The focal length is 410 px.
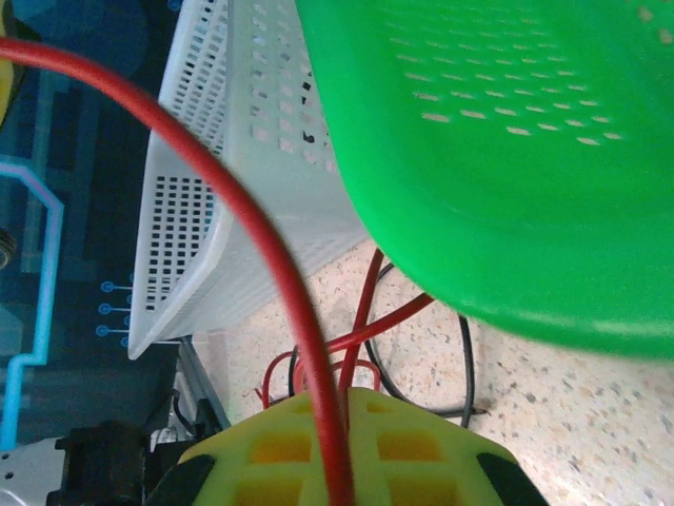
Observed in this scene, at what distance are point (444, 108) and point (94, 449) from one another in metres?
0.430

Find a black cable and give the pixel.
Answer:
(469, 364)

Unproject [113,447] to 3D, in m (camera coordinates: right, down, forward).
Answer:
(-0.210, 0.177, 0.381)

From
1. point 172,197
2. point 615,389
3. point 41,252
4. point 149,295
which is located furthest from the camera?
point 41,252

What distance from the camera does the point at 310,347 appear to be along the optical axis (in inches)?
2.18

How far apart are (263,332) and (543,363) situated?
11.10 inches

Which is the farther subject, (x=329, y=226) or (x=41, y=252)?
(x=41, y=252)

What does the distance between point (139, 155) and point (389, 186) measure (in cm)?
65.7

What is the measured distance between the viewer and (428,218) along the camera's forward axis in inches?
2.74

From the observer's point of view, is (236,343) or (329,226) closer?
(329,226)

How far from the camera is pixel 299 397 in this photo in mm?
84

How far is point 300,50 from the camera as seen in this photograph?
0.664 feet

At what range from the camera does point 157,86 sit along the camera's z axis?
63.0 centimetres

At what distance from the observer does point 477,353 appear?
0.569 ft

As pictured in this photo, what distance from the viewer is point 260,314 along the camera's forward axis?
0.398 meters

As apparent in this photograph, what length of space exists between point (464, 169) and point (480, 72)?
0.049 metres

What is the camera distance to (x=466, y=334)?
0.575ft

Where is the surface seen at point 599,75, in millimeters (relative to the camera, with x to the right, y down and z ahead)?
(83, -58, 129)

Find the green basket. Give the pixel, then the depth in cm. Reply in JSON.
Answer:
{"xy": [506, 158], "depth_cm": 8.9}

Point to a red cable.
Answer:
(263,242)
